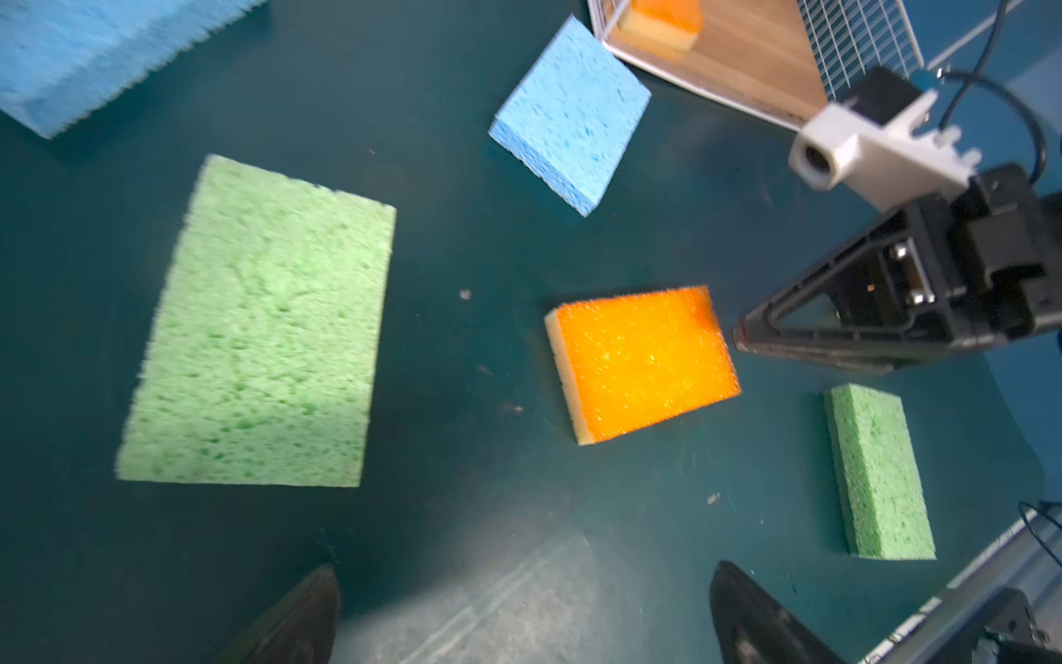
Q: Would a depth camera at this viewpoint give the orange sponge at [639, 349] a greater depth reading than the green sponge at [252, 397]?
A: yes
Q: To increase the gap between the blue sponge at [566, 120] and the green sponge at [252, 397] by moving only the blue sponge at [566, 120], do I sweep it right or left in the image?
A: right
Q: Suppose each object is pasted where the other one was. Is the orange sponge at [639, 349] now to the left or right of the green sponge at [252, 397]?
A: left
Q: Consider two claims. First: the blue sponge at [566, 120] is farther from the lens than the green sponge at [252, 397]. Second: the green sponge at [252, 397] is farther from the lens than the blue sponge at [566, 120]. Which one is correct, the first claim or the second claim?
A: the first claim
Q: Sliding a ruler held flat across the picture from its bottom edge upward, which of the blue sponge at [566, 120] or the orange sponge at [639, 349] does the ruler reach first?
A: the orange sponge
